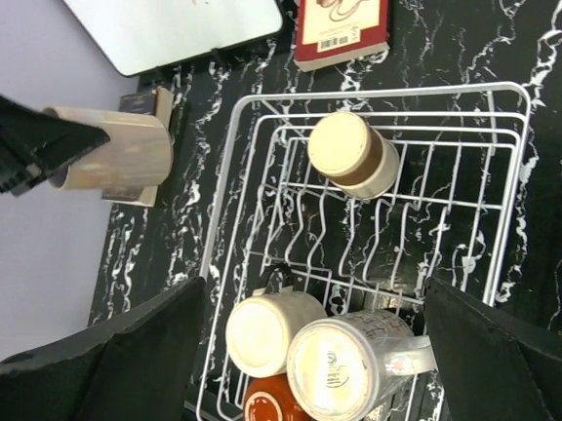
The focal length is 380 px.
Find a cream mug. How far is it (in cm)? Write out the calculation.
Pixel: (263, 325)
Endpoints: (237, 366), (299, 292)
Span in pixels = sqrt((299 - 237)^2 + (366 - 292)^2) = 97 px
Physical span: about 10.4 cm
Distance = focal length * physical span / span in pixels = 380 * 10.4 / 97 = 40.7 cm
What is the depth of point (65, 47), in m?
0.681
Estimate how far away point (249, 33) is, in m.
0.565
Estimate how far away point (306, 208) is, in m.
0.511
